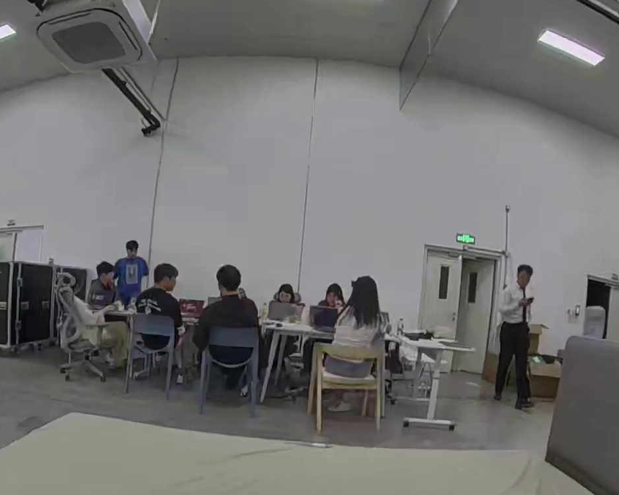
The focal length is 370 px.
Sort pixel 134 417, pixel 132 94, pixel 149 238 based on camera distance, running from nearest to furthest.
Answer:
1. pixel 134 417
2. pixel 132 94
3. pixel 149 238

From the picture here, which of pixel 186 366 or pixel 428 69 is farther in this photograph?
pixel 428 69

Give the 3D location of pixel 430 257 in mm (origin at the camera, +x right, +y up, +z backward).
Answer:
(2081, -115, -6285)

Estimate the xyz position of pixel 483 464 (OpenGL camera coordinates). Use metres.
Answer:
(0.660, -0.759, -1.112)

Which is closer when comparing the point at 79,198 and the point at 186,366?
the point at 186,366

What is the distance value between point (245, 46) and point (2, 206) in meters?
5.734

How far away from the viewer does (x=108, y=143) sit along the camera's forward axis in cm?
627.4

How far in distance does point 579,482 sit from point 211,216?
19.624 feet

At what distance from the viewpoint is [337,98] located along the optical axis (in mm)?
6502

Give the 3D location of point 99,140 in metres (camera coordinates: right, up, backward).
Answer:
(-3.875, 2.217, -6.280)

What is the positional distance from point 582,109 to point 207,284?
8229 mm

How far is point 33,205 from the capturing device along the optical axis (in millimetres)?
6085

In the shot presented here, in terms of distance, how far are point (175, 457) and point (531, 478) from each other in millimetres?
1240

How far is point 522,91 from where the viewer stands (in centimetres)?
642.3

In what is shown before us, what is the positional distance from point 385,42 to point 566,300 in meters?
5.798

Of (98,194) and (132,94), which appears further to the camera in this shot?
(98,194)

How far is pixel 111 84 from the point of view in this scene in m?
6.443

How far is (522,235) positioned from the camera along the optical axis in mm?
6332

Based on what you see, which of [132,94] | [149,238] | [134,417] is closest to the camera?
[134,417]

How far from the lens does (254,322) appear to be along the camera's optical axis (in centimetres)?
296.4

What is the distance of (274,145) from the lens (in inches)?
249.43

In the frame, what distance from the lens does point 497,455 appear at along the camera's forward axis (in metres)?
1.199

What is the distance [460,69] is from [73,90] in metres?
7.473
